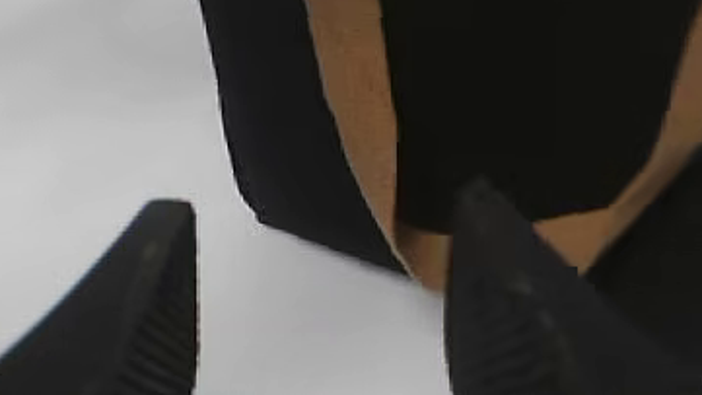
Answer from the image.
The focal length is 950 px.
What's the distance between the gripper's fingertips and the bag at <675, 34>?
18 centimetres
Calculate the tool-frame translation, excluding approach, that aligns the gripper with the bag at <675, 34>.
right: 10 centimetres and down: 3 centimetres
